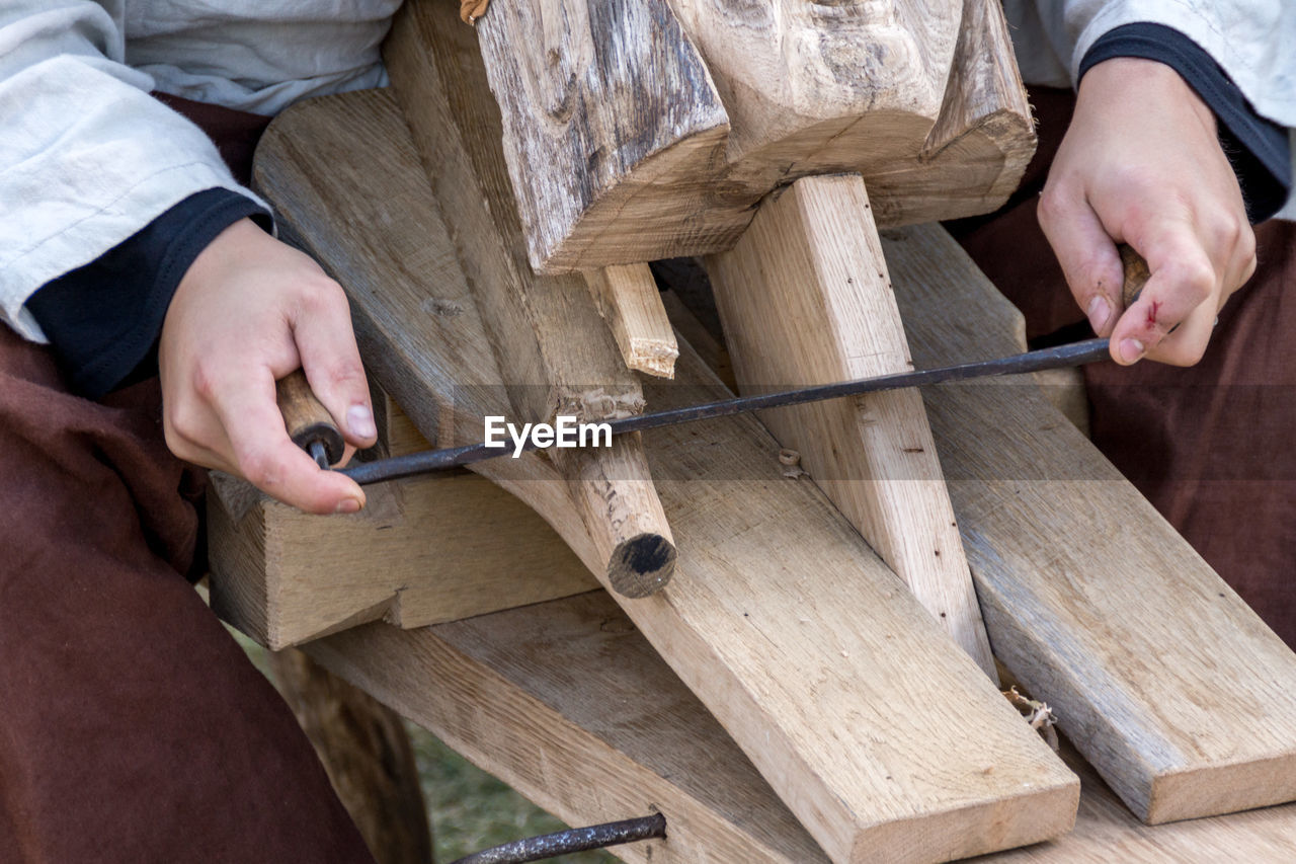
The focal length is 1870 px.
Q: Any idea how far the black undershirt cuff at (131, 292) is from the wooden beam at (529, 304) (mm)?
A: 173
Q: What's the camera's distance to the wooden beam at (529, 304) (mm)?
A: 820
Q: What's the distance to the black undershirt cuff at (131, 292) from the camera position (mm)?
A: 813
